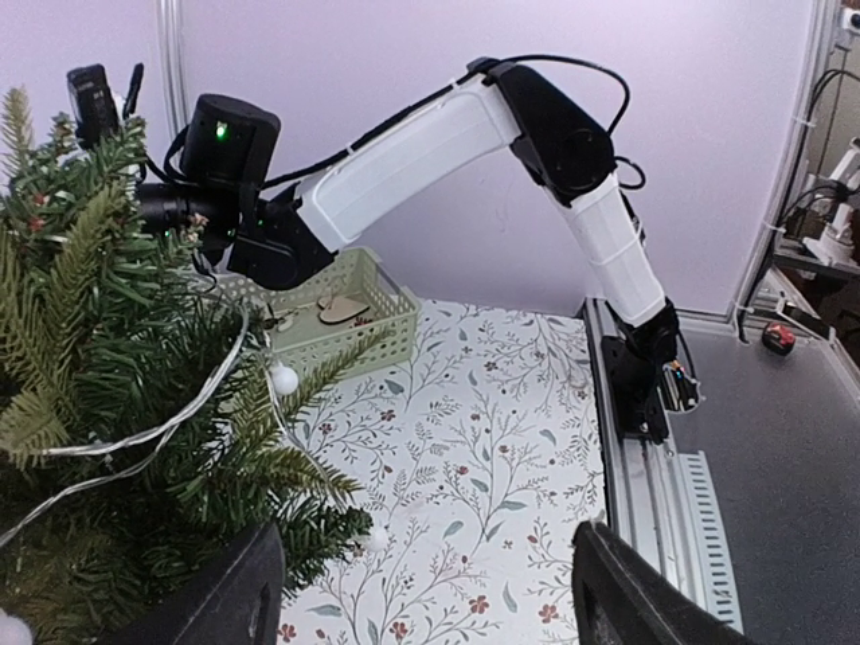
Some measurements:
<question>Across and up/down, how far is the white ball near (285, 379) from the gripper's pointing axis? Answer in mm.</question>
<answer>It's 75 mm left and 43 mm down in the gripper's frame.</answer>
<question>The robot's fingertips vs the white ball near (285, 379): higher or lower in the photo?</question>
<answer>The robot's fingertips are lower in the photo.</answer>
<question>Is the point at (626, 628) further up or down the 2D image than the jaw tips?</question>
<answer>In the 2D image, the point at (626, 628) appears further down.</answer>
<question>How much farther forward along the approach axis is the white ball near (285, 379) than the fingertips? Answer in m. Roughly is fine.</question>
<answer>That'd be 0.13 m.</answer>
